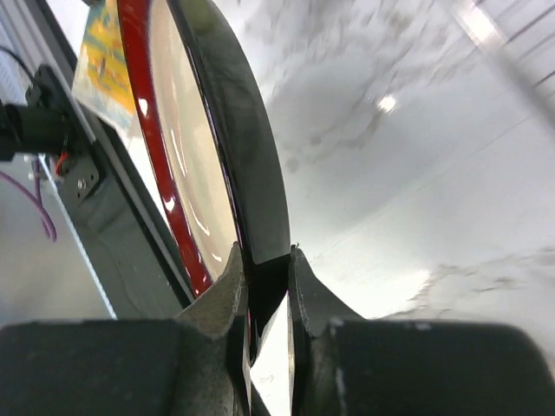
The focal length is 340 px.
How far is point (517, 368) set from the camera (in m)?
0.031

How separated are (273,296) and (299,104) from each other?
0.214m

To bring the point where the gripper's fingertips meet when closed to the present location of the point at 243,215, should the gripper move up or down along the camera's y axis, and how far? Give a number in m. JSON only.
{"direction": "up", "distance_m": 0.019}

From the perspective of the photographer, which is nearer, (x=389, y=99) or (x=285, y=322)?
(x=389, y=99)

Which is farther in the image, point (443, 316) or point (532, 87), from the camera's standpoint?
point (443, 316)

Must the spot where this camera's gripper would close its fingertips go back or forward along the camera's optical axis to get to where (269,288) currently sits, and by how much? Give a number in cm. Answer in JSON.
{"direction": "back", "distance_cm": 3.3}

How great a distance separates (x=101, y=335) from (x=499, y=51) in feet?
0.895

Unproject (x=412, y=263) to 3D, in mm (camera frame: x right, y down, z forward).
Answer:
(104, 42, 259)

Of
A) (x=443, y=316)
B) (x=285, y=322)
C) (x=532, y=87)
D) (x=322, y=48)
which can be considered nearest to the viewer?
(x=532, y=87)

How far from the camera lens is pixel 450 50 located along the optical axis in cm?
23.3

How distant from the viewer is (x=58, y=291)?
0.513 metres

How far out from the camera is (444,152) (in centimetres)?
24.1

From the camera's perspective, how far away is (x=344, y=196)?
0.920 feet

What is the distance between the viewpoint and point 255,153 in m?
0.105

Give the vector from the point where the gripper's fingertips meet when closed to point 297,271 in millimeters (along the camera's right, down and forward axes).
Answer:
(9, 0, -37)

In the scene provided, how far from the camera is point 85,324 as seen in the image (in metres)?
0.034

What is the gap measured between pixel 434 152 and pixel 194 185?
171 millimetres

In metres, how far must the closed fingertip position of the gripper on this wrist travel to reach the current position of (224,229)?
0.073

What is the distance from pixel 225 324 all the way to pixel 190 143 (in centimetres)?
16.6

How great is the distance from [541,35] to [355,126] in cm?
12.5

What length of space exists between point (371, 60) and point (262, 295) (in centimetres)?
21.8

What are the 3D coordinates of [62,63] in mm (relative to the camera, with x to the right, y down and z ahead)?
(-292, -199, 460)

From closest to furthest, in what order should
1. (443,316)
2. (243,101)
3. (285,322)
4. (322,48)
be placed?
(243,101) → (443,316) → (322,48) → (285,322)

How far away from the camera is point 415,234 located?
255 millimetres

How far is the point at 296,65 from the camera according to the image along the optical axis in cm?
29.0

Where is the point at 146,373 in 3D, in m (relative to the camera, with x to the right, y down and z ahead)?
(-0.012, 0.015, 0.031)

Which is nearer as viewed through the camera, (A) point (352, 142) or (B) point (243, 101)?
(B) point (243, 101)
